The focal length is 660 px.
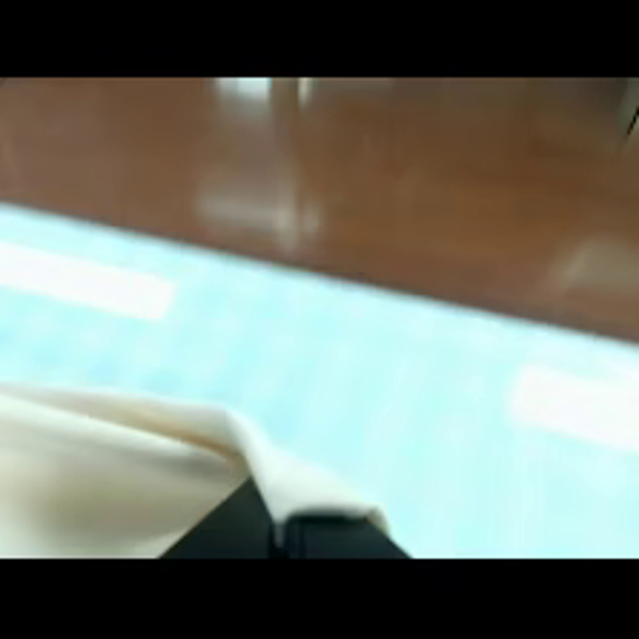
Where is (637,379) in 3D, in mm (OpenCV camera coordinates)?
(373, 72, 800)

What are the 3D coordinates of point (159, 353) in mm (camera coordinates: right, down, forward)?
(-201, 43, 809)

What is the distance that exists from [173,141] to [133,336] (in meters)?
0.253

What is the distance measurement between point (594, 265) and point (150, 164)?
0.561 metres

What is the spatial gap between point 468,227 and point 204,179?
0.337 meters

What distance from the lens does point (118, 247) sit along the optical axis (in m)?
0.911

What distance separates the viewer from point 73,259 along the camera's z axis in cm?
89.3

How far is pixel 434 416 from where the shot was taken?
76.8cm

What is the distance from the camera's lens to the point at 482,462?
0.734 meters

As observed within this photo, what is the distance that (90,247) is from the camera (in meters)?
0.907

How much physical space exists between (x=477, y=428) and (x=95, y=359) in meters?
0.466

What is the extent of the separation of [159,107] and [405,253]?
35.7cm

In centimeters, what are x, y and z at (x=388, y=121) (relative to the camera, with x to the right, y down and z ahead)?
(7.9, -22.9, 78.4)

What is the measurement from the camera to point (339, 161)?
809mm

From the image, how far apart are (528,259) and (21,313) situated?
0.642 meters

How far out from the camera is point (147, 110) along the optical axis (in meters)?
0.826

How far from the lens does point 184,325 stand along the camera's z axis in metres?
0.838

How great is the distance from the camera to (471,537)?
2.228ft
